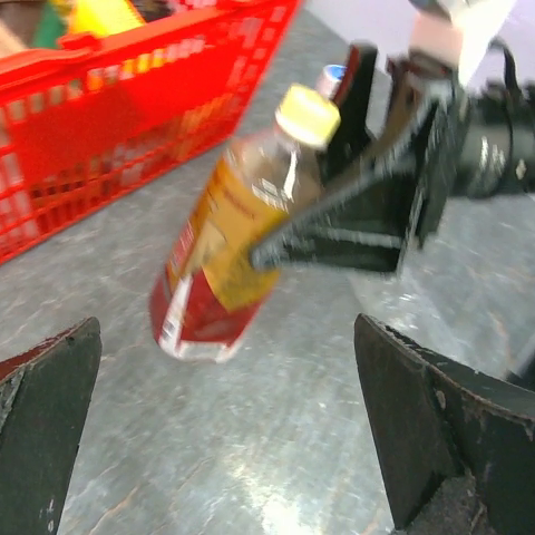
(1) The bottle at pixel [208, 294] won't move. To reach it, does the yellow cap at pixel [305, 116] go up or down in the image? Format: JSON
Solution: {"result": "down"}
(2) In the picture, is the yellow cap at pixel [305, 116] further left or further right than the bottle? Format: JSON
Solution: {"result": "right"}
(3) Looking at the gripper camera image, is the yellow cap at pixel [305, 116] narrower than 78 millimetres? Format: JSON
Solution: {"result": true}
